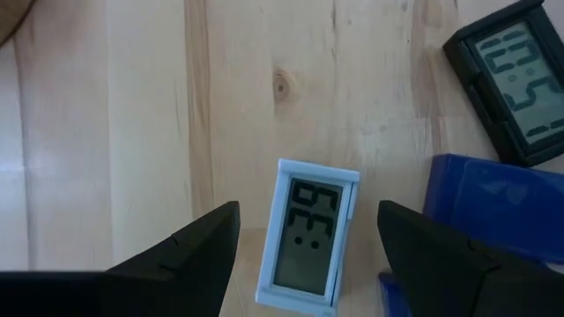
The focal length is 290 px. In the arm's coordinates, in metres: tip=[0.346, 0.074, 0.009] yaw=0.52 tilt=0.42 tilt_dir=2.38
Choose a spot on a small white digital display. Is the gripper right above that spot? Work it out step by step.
Small white digital display: at (307, 238)
Where the gripper would land: (311, 208)
Error right in the picture ≈ -0.002 m
Error up in the picture ≈ -0.013 m
Picture right, in the arm's axes = (cos(yaw), sin(yaw)) = (cos(0.52), sin(0.52)) = (0.868, 0.497)
Picture up, in the arm's axes = (-sin(yaw), cos(yaw)) = (-0.497, 0.868)
Move = error right · picture right + error up · picture up = -0.002 · (0.868, 0.497) + (-0.013) · (-0.497, 0.868) = (0.005, -0.012) m
Target = tip + move = (0.346, 0.074) + (0.005, -0.012) = (0.351, 0.062) m
Length of the move = √(0.005² + (-0.012)²) = 0.013 m
Lined up (within 0.02 m)? 0.013 < 0.02, so yes
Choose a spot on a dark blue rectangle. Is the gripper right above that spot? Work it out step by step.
Dark blue rectangle: at (493, 207)
Where the gripper would land: (311, 208)
Error right in the picture ≈ 0.069 m
Error up in the picture ≈ 0.001 m
Picture right, in the arm's axes = (cos(yaw), sin(yaw)) = (cos(0.52), sin(0.52)) = (0.868, 0.497)
Picture up, in the arm's axes = (-sin(yaw), cos(yaw)) = (-0.497, 0.868)
Move = error right · picture right + error up · picture up = 0.069 · (0.868, 0.497) + 0.001 · (-0.497, 0.868) = (0.059, 0.035) m
Target = tip + move = (0.346, 0.074) + (0.059, 0.035) = (0.405, 0.109) m
Length of the move = √(0.059² + 0.035²) = 0.069 m
Lined up (within 0.02 m)? 0.069 ≥ 0.02, so no
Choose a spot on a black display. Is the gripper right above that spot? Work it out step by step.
Black display: at (516, 79)
Where the gripper would land: (311, 208)
Error right in the picture ≈ 0.079 m
Error up in the picture ≈ 0.050 m
Picture right, in the arm's axes = (cos(yaw), sin(yaw)) = (cos(0.52), sin(0.52)) = (0.868, 0.497)
Picture up, in the arm's axes = (-sin(yaw), cos(yaw)) = (-0.497, 0.868)
Move = error right · picture right + error up · picture up = 0.079 · (0.868, 0.497) + 0.050 · (-0.497, 0.868) = (0.044, 0.083) m
Target = tip + move = (0.346, 0.074) + (0.044, 0.083) = (0.390, 0.157) m
Length of the move = √(0.044² + 0.083²) = 0.094 m
Lined up (within 0.02 m)? 0.094 ≥ 0.02, so no
